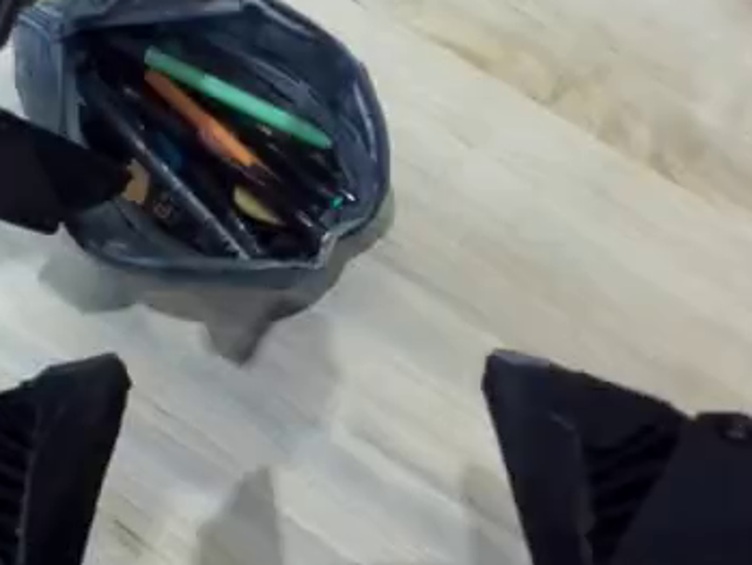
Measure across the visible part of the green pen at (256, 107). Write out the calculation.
Real span ≈ 11.2 cm
Opposite edges: (143, 51), (330, 145)
Span in the image = sqrt((330 - 143)^2 + (145 - 51)^2) = 209 px
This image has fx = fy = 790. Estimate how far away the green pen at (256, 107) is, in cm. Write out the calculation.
Distance = focal length * real span / span in the image = 790 * 11.2 / 209 = 42.3 cm
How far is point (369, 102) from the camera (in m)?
0.381
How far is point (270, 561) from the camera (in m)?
0.416
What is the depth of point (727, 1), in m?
0.485
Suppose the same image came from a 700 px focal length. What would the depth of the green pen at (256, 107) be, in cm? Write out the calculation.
Distance = focal length * real span / span in the image = 700 * 11.2 / 209 = 37.5 cm
